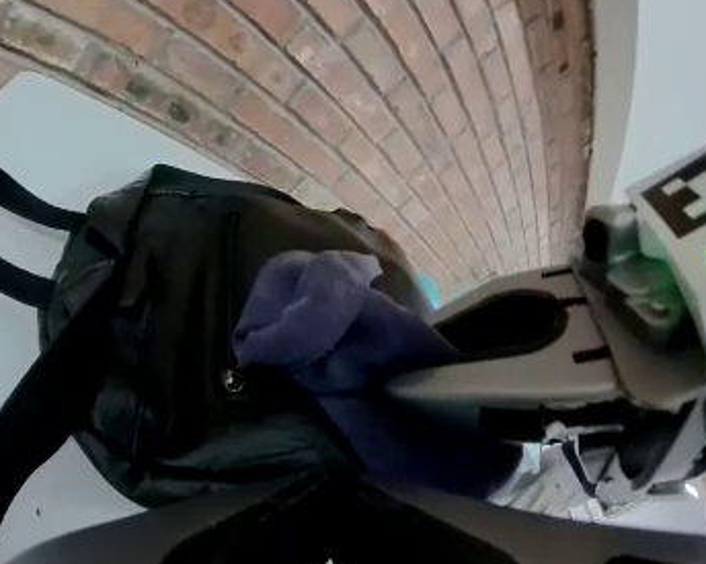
How far does the camera sit from the cloth at pixel (327, 329)? In centimetres, please. Just the number.
12.7
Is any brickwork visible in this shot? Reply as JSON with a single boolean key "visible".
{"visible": true}
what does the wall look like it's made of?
Reddish-brown brick with mortar
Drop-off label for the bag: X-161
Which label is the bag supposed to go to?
The bag should go to X-161.
How far is it from the cloth at pixel (327, 329) over to the point at (536, 296)? In centimetres, please. Just the number.
10.2
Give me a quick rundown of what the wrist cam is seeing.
A black bag with straps sits on a white surface, with a bluish-purple cloth bunched up in front of it. A grey gripper finger reaches in from the right against the cloth, and part of a black-and-white marker shows at the right edge. A brick wall runs across the top of the view.
